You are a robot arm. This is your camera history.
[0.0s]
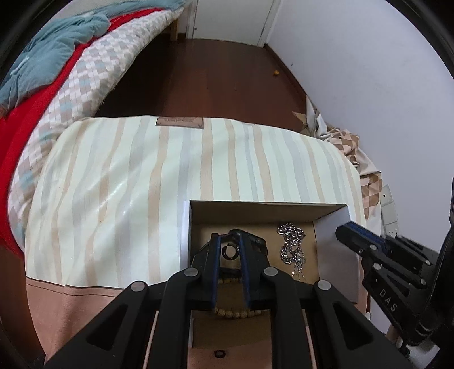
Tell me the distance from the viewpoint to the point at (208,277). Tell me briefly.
0.075 m or so.
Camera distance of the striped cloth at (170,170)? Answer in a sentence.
That's 0.211 m.
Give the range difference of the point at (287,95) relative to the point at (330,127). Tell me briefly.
0.378 m farther.
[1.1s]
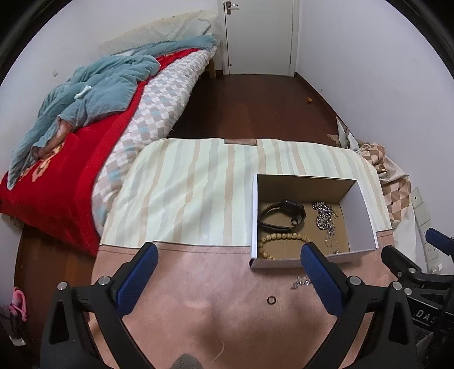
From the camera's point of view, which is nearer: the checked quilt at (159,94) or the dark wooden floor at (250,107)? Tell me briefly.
Should be the checked quilt.
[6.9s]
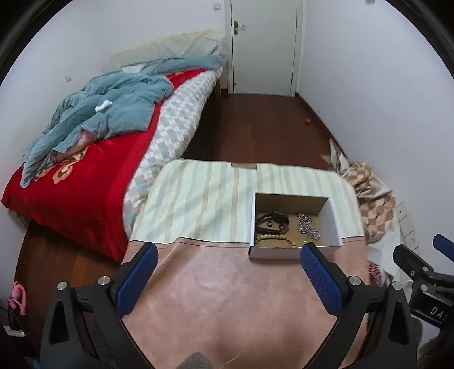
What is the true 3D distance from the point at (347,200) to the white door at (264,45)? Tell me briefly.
Looks like 2.125 m.
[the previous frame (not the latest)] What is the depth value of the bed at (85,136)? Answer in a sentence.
The bed at (85,136) sits about 0.385 m away.
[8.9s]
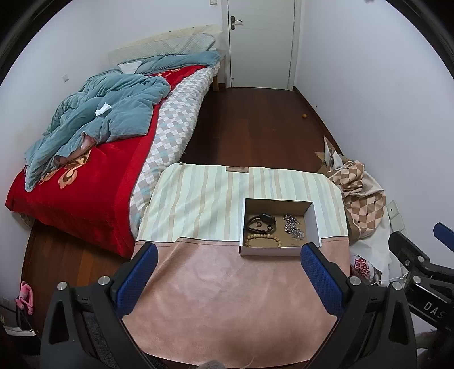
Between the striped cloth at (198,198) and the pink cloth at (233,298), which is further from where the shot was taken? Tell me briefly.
The striped cloth, by depth.
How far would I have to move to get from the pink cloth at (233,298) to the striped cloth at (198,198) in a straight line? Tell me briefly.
roughly 0.282 m
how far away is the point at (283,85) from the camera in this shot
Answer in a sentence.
The depth is 1.992 m.
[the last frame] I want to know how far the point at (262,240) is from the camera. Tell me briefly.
Looks like 0.418 m.
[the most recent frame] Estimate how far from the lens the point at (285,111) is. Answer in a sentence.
The depth is 1.646 m.
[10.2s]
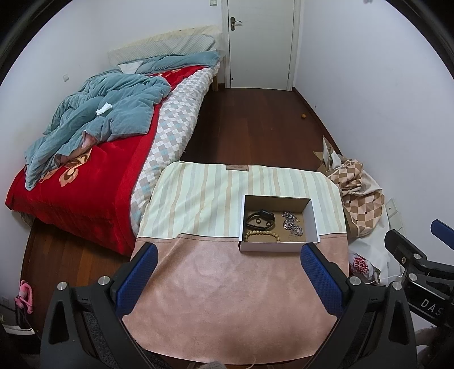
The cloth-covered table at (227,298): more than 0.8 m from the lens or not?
No
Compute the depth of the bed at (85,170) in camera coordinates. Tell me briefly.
About 0.516 m.
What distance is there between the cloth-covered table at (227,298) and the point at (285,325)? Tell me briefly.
approx 0.152 m
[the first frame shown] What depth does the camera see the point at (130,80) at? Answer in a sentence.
It's roughly 0.895 m from the lens.
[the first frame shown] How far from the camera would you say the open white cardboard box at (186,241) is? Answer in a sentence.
It's roughly 0.122 m from the lens.
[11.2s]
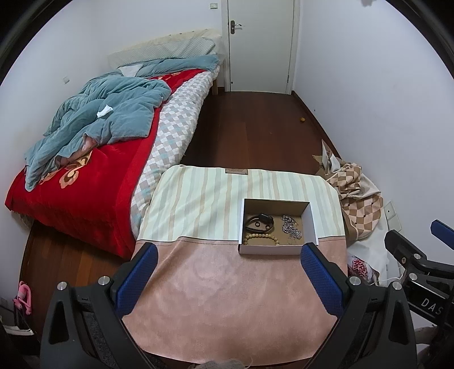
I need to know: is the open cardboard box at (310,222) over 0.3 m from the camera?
Yes
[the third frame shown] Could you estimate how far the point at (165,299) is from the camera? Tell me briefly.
0.281 m from the camera.
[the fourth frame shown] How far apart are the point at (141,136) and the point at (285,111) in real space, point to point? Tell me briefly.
Looks like 1.545 m.
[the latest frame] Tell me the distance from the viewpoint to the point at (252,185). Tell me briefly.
Depth: 0.533 m.
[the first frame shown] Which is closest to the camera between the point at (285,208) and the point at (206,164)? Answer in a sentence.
The nearer one is the point at (285,208).
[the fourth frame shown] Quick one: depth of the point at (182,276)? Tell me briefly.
Close to 0.366 m.
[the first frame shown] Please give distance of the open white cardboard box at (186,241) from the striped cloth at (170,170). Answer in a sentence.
They're about 0.117 m apart.
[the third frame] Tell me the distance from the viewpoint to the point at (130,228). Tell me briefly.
Somewhere near 0.401 m.
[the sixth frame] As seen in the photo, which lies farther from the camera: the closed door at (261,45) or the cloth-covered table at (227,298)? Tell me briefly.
The closed door, by depth.
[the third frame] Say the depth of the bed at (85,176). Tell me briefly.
0.423 m.
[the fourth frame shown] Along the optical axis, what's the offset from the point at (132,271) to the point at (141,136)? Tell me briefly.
Roughly 0.541 m farther from the camera.
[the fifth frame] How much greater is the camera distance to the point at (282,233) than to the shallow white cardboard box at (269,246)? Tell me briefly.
Around 0.066 m deeper.
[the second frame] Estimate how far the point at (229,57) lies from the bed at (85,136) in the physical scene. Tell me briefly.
Close to 2.009 m.
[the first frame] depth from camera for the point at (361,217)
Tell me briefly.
Approximately 0.254 m.
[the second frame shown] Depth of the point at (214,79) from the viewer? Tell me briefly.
Looks like 1.755 m.
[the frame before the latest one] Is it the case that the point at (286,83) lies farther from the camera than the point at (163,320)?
Yes
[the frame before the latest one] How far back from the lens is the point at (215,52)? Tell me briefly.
Around 1.462 m.
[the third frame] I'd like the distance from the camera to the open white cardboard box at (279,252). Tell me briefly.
About 0.302 m.
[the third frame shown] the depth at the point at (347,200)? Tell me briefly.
Maybe 0.413 m.
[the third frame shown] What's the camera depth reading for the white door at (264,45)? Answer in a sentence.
I'd estimate 1.521 m.
